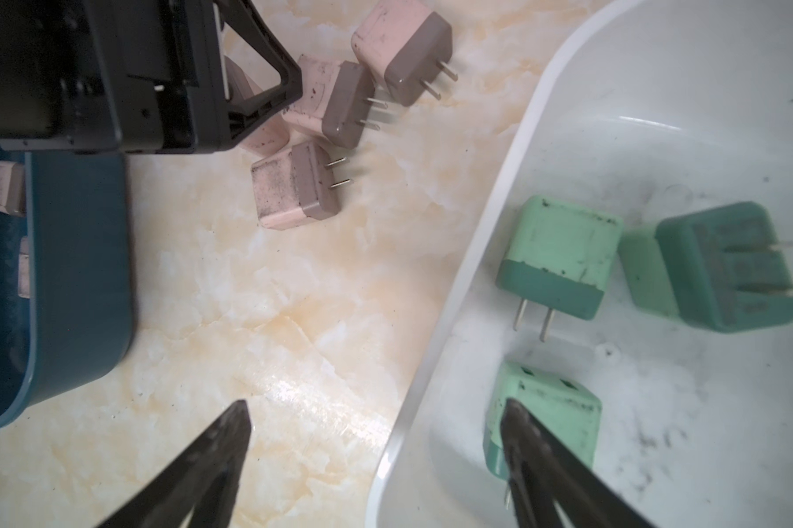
Q: When the green plug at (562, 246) is dragged toward the photo's centre, which side of it trails, left or right?
A: Right.
Q: If a pan meant to centre the green plug went the right way but far too far, which edge of the view would the green plug drift toward, right or left?
A: Left.
Q: If the white plastic tub at (665, 123) gets towed away from the middle of the image, which side goes first, right or left?
A: Right.
